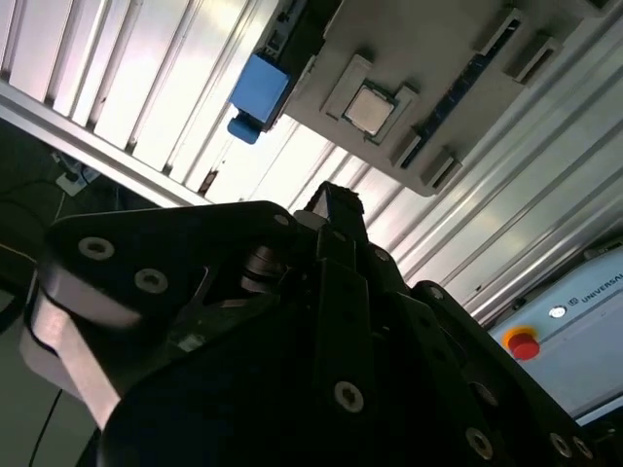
> Is point <61, 91> less than 50 centimetres out from the lens?
Yes
> How far into the scene is point <452, 398>, counting from the camera? (in centimetres) Just the number.
7.1
> What's the z-distance of point <553, 263> from the camera? (in centimetres) Just the number.
41.9
> Is point <430, 101> nearer to the camera than point <568, 285>, or the other way round?
point <430, 101>
